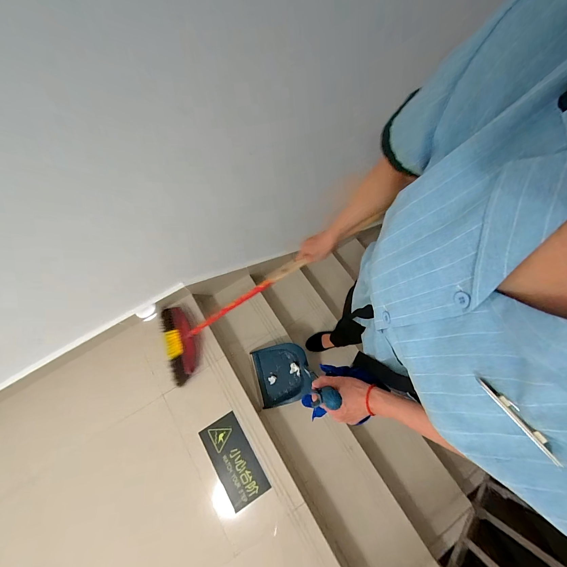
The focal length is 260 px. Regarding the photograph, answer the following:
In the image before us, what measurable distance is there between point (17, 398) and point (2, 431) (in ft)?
0.437

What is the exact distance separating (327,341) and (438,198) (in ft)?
3.841

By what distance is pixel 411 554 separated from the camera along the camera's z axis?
3.307 feet

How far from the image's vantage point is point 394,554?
1009 mm

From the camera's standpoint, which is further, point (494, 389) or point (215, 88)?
point (215, 88)

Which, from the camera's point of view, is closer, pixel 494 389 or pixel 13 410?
pixel 494 389

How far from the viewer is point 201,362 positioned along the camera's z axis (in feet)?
3.509

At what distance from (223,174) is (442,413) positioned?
0.449m

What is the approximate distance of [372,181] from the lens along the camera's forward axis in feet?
1.617

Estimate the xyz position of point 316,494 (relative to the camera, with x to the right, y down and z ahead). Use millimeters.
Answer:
(130, 839, 1045)

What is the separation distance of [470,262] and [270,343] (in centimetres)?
108.3

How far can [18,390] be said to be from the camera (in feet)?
3.665

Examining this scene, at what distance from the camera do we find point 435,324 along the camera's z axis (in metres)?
0.276

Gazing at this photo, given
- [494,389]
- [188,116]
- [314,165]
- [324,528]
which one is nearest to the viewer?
[494,389]

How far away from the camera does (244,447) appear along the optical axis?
1.001 m

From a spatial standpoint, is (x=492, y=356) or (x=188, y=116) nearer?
(x=492, y=356)

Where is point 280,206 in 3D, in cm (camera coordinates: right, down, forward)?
(-0.6, -16.2, 55.0)

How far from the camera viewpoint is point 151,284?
1001 millimetres

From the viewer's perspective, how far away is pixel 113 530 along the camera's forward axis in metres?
1.156

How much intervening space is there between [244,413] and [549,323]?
1061 mm

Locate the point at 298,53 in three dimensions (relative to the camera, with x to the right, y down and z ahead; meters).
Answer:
(0.015, -0.233, 0.266)

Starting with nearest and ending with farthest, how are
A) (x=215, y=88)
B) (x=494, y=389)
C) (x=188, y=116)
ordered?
(x=494, y=389), (x=215, y=88), (x=188, y=116)

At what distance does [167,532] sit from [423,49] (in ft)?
5.794
